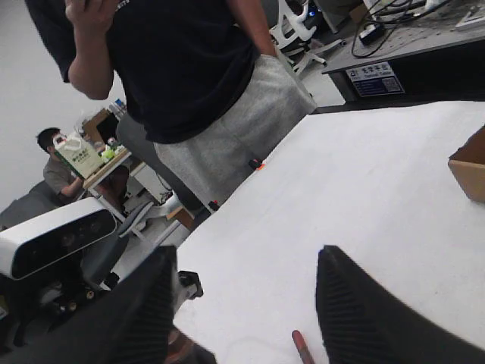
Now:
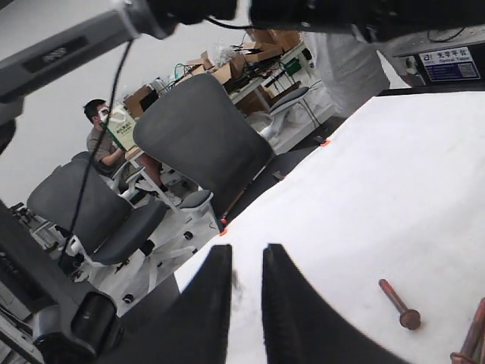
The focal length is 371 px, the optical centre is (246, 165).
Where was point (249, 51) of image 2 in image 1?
hidden
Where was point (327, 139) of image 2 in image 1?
[263, 162]
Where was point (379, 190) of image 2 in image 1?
[301, 221]
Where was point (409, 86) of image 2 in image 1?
[343, 100]
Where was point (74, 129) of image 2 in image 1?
[30, 160]
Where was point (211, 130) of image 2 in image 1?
hidden
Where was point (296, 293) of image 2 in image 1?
on the gripper
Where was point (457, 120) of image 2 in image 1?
[377, 140]
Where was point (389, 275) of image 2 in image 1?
[301, 326]
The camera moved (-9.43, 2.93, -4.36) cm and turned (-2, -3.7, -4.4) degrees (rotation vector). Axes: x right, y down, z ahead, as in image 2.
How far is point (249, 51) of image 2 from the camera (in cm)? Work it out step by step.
Same point in image 1: hidden, so can't triangulate
Depth by eye: about 235.7 cm
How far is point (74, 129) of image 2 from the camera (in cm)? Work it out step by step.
Same point in image 1: (30, 160)
Lens distortion: small
With the camera's turn undone = (30, 160) rotated by (2, 3.7, 4.4) degrees = (62, 132)
Parallax in x = 62 - 74 = -12 px
Pixels from centre = 62 - 246 = -184 px
Depth = (focal length * move right - pixels from centre * move ahead) / parallax = (371 * (-9.43) - (-184) * (-4.36)) / (-12) = (-3498.53 - 802.24) / (-12) = -4300.77 / (-12) = 358.4 cm
